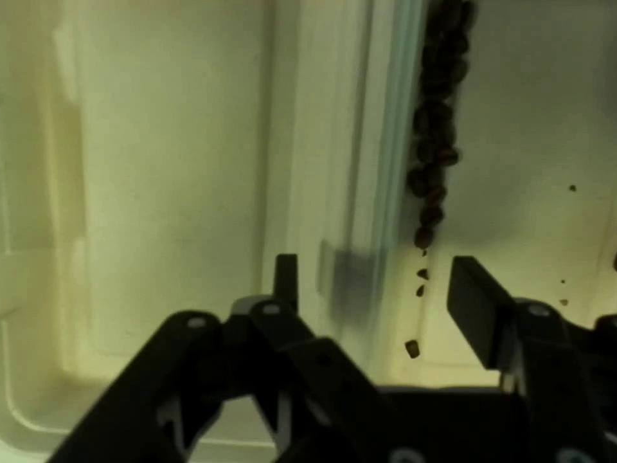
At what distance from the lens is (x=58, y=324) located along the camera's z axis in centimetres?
20.5

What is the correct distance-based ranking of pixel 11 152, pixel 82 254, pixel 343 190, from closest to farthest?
pixel 343 190
pixel 11 152
pixel 82 254

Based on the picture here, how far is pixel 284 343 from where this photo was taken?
10.4 cm

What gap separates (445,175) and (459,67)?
43 mm

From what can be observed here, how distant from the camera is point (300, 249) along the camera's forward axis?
19.5cm

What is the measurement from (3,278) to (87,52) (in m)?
0.094

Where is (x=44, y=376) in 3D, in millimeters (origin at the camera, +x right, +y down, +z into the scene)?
(-116, 64, 202)

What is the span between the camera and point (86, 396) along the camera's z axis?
20.7 centimetres

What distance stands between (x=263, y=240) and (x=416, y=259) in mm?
68

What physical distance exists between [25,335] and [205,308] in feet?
0.243

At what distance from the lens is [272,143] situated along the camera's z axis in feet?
0.635

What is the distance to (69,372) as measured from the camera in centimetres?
21.2

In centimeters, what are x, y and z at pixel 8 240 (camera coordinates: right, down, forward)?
(-11.6, 0.4, 17.8)

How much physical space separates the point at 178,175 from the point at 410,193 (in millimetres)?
98

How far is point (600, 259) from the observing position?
21.4cm

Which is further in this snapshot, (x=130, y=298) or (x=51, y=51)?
(x=130, y=298)

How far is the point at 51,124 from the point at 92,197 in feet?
0.107

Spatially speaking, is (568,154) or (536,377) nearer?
(536,377)

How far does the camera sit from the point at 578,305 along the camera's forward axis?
0.219 meters

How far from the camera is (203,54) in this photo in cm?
18.4

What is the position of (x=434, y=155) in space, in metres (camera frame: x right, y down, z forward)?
(0.052, -0.031, 0.197)

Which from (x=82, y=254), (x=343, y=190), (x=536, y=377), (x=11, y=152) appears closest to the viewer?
(x=536, y=377)

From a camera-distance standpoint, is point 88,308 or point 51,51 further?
point 88,308
